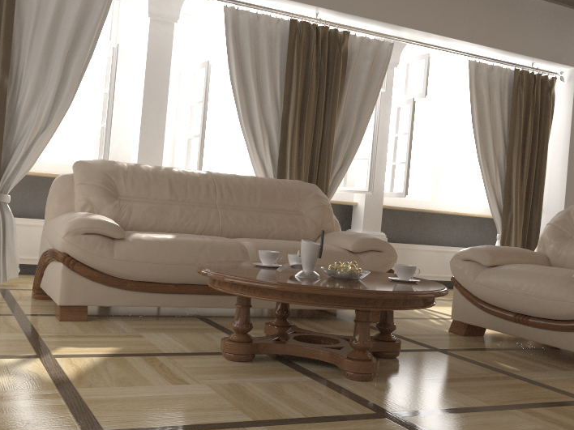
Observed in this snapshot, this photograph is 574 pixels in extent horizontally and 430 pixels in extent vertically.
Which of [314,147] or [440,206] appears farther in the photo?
[440,206]

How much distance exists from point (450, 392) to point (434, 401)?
190 mm

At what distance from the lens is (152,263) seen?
3922 mm

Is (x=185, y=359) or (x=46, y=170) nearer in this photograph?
(x=185, y=359)

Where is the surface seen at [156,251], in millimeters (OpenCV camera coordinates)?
(-710, 199, 3944)

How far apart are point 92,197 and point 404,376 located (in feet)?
7.29

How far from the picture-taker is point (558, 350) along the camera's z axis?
4.15m

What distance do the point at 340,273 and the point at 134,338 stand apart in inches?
42.0

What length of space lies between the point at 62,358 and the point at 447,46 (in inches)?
190

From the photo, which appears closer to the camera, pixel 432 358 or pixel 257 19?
pixel 432 358

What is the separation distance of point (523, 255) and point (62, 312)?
271 centimetres

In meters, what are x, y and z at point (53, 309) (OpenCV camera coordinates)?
(-1.32, 0.54, 4.11)

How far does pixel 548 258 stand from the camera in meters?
4.50

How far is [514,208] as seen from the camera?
6.70 metres

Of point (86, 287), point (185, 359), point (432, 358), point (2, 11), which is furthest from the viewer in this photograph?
point (2, 11)

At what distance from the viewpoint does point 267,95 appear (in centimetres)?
570

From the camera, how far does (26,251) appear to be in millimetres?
5548

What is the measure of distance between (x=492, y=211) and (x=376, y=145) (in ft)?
4.54

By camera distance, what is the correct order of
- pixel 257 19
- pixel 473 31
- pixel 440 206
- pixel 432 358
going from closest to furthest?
pixel 432 358
pixel 257 19
pixel 473 31
pixel 440 206

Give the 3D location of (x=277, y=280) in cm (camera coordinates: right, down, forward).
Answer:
(-4, 26, 289)

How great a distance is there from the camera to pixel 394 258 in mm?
4628

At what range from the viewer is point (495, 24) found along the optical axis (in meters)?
6.47

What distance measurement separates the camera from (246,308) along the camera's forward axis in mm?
3178
